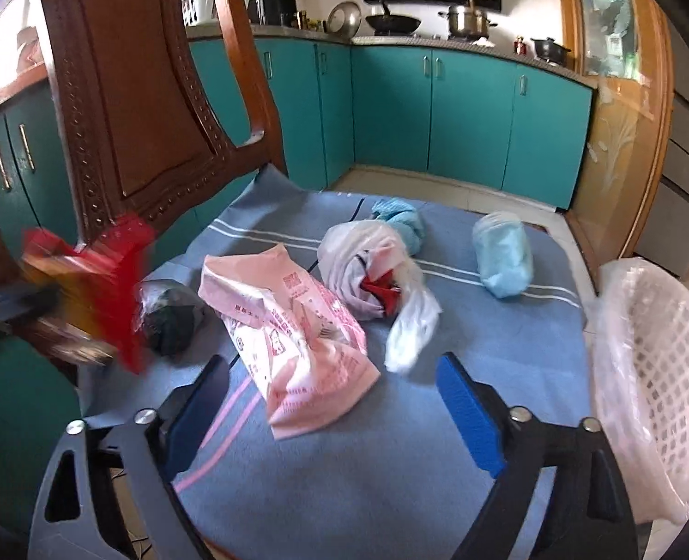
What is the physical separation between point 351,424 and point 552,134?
1538 millimetres

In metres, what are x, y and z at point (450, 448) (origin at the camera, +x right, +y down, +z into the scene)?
(0.063, 0.098, 0.136)

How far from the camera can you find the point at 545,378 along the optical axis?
0.16 m

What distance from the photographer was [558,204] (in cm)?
118.6

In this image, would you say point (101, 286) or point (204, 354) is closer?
point (101, 286)

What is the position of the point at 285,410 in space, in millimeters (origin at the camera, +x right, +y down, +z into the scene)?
(-31, 71, 140)

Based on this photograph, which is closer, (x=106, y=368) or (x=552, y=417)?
(x=552, y=417)

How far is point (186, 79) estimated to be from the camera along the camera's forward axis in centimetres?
21.6

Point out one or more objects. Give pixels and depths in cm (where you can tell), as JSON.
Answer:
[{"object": "blue cushion", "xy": [431, 442], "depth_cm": 14.1}, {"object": "white mesh basket", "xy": [652, 373]}, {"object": "pink bag", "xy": [292, 322]}]

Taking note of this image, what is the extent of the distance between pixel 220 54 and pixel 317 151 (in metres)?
0.66

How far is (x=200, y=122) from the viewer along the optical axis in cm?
25.0

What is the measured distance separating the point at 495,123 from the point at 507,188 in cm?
35.8

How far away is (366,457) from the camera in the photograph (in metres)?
0.14

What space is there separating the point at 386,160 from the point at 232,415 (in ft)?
5.07

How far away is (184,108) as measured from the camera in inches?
9.06

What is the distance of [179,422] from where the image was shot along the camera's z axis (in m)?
0.07

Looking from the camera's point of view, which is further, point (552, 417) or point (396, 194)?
point (396, 194)

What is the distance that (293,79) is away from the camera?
2.729 feet
